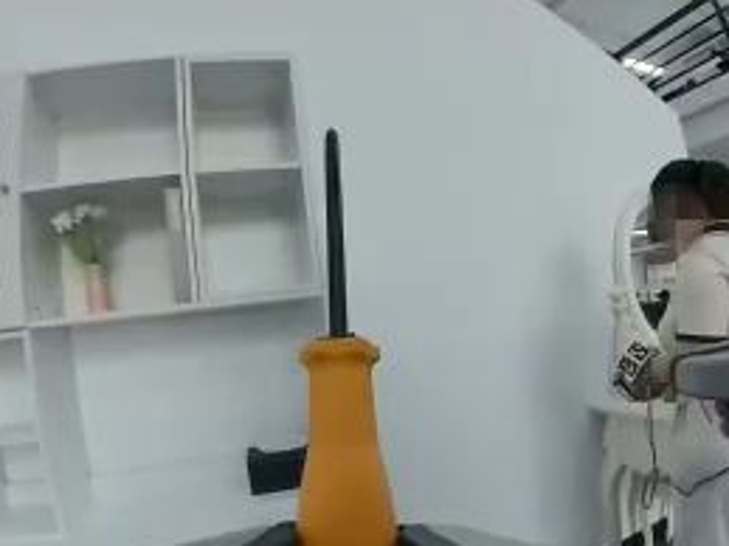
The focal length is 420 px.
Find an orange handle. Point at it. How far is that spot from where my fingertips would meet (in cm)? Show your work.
Where the fingertips would meet: pixel (370, 521), depth ≈ 11.0 cm
Orange handle: pixel (347, 508), depth ≈ 10.3 cm
Ahead = object depth - fingertip depth = 10.3 - 11.0 = -0.7 cm
Right of the fingertips ≈ -0.6 cm
Down from the fingertips ≈ -0.7 cm
Straight-line distance = √(ahead² + right² + down²) = √((-0.7)² + (-0.6)² + (-0.7)²) = 1.2 cm
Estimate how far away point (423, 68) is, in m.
1.373
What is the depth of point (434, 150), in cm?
137.0
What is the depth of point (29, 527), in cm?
83.9
